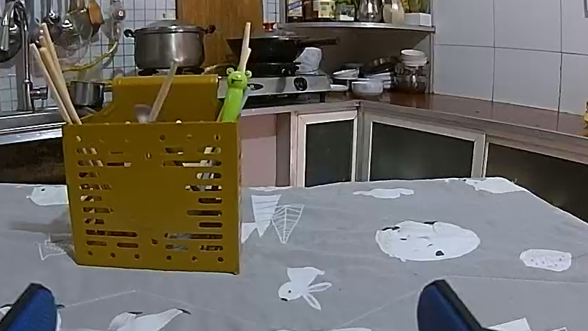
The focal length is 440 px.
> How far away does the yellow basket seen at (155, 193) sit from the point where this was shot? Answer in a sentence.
Relative to the camera, the yellow basket seen at (155, 193) sits at a depth of 36.7cm.
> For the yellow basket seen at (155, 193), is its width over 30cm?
no
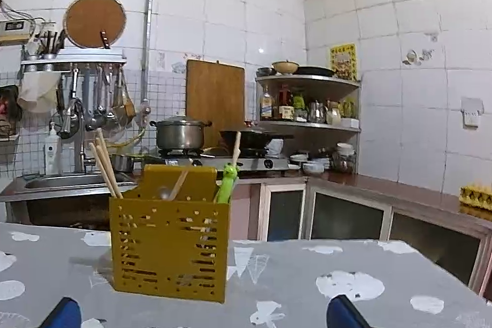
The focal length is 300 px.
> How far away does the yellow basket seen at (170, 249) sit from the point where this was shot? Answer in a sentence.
Relative to the camera, the yellow basket seen at (170, 249) sits at a depth of 37.3cm.
